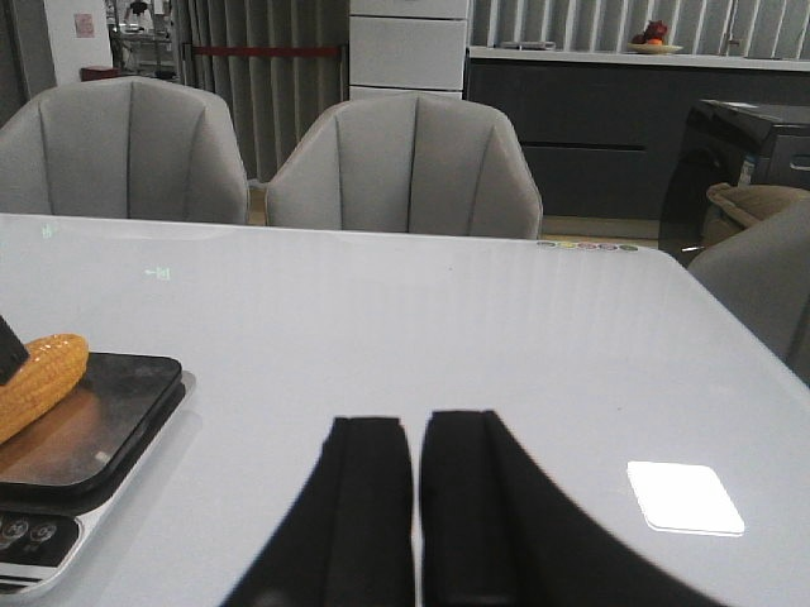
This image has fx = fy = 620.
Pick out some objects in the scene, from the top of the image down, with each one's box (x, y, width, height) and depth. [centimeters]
- gray upholstered chair: [0, 77, 248, 147], 117.4 cm
- gray upholstered chair: [267, 94, 275, 145], 115.6 cm
- black washing machine: [659, 100, 151, 166], 173.9 cm
- gray upholstered chair: [688, 190, 122, 194], 74.0 cm
- black electric griddle: [0, 353, 185, 244], 34.1 cm
- white square: [628, 462, 117, 74], 39.8 cm

